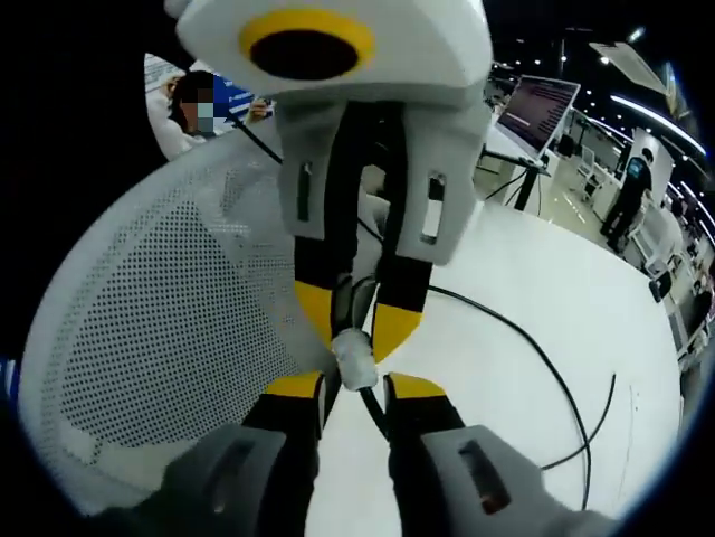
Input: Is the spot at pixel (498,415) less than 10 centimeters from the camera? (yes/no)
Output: No
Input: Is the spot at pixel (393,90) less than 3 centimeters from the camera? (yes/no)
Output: No
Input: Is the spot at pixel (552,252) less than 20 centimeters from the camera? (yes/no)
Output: No
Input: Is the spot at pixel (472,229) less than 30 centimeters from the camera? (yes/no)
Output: No
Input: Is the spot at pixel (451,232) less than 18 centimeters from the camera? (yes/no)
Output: Yes
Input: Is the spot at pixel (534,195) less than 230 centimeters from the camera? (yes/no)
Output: Yes
